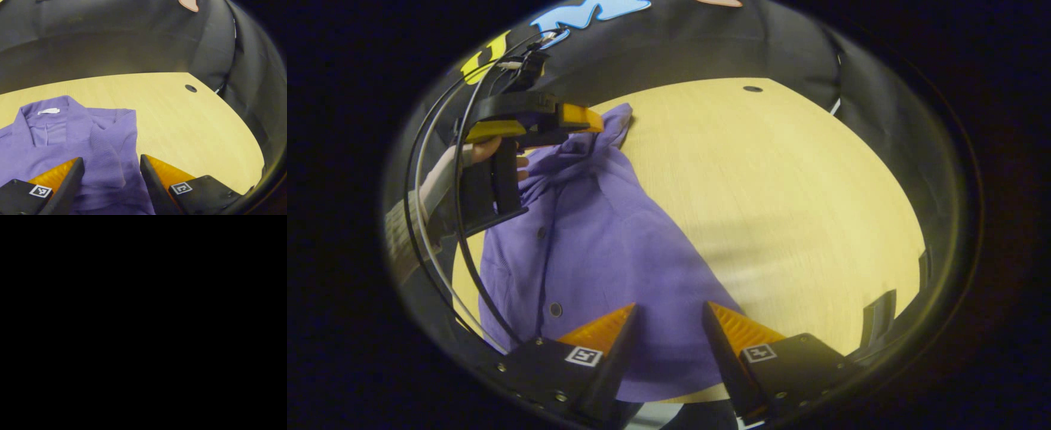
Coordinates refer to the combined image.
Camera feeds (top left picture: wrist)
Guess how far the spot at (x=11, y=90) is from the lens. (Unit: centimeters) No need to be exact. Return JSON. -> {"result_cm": 25}
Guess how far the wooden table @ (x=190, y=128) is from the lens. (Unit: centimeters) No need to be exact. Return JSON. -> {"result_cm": 28}
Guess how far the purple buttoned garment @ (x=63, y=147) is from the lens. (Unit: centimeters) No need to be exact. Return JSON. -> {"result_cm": 16}
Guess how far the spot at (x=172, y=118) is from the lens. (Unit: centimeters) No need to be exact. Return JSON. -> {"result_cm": 29}
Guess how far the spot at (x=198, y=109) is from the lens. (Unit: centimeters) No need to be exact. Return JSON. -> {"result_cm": 35}
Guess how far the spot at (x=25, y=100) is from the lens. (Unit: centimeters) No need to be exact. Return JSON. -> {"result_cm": 24}
